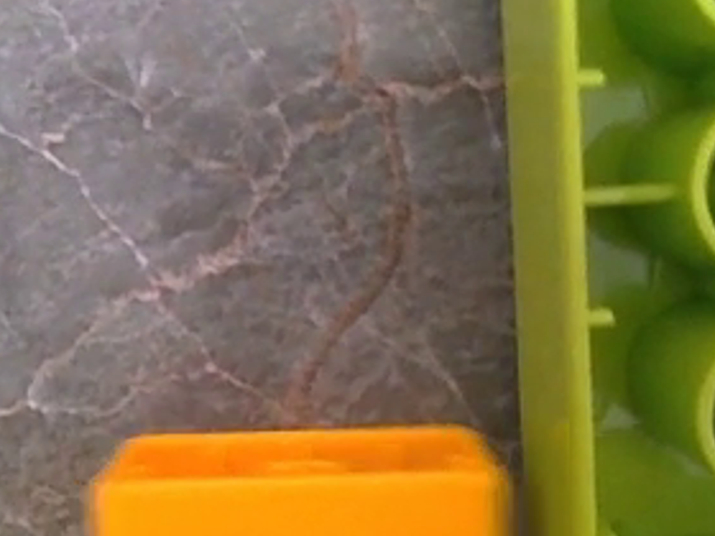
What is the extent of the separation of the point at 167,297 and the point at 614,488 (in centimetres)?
4.3

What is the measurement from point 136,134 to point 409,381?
0.109 ft

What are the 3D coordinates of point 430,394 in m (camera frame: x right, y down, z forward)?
(0.007, 0.012, 0.092)

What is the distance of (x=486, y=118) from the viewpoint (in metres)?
0.090

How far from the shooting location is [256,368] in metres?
0.091

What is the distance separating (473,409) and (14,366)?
0.138ft

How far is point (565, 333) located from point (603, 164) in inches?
0.84

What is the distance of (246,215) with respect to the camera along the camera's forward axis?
90 millimetres

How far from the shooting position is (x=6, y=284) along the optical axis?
89mm

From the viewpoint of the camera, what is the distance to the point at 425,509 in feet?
0.249

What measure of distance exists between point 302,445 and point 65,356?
23mm

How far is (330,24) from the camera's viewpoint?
0.291ft

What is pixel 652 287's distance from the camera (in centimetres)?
8.8

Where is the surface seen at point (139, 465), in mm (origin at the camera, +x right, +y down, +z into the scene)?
(-18, 16, 81)

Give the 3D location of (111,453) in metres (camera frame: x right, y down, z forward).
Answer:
(-0.023, 0.017, 0.091)

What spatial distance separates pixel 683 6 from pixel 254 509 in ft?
0.157

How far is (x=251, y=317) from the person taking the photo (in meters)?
0.091

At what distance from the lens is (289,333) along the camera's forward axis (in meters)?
0.091
